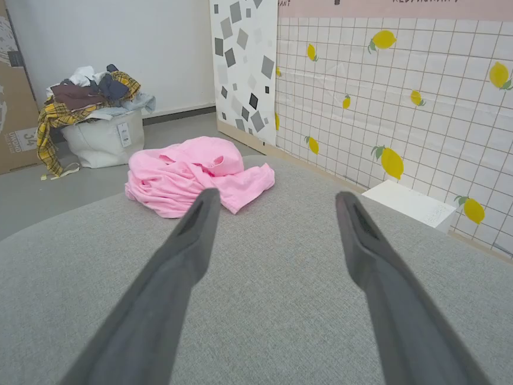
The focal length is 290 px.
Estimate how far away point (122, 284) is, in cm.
30.1
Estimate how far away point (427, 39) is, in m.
0.743
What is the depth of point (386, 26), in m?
0.814
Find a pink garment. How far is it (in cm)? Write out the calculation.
Location: (173, 171)
Opposite edges: (128, 181), (273, 171)
Span in pixels = √((273 - 128)² + (181 - 171)²) = 145 px
Actual span ≈ 21.8 cm
Depth = focal length × actual span / span in pixels = 290 × 21.8 / 145 = 43.6 cm
